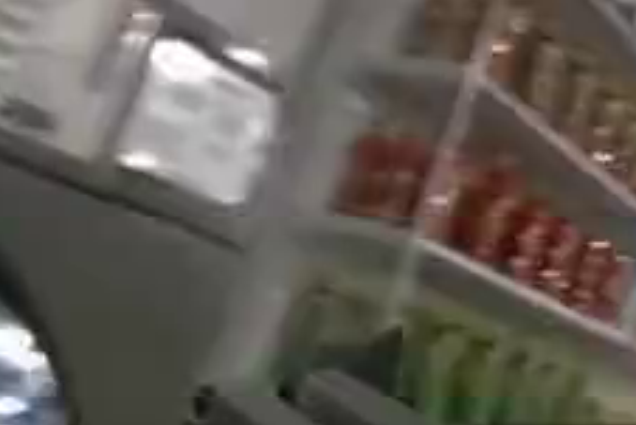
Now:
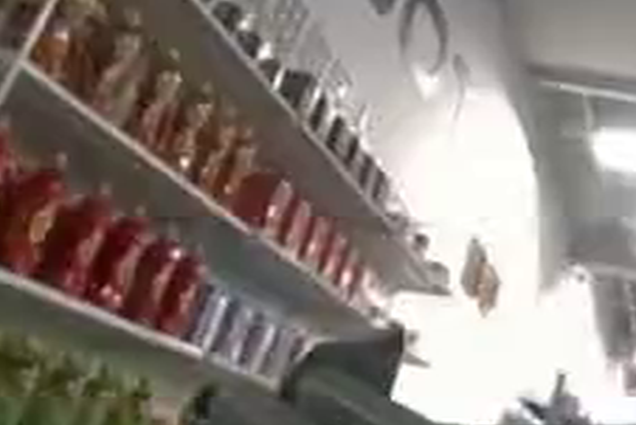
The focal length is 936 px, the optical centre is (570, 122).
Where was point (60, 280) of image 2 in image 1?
[516, 271]
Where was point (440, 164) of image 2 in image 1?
out of view
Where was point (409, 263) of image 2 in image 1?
out of view
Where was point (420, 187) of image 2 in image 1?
out of view
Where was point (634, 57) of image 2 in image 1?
out of view
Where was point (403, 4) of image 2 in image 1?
out of view
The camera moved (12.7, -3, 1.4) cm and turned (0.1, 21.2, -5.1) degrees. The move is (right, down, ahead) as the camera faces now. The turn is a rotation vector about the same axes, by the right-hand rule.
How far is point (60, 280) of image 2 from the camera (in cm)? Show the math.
Match in image 1: (516, 271)
Lens distortion: small
Without the rotation = (516, 271) rotated by (-0.1, -21.2, 5.1) degrees = (129, 265)
Parallax in x = 129 - 60 = 69 px
Pixels from centre = 129 - 570 = -441 px
Depth = (focal length · move right - pixels from centre · move ahead) / parallax = (936 · 12.7 - (-441) · 1.4) / 69 = (11887.2 - (-617.4)) / 69 = 12504.6 / 69 = 181.2 cm
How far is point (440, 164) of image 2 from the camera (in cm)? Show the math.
Match in image 1: out of view, so can't triangulate
Depth ≈ 494.1 cm
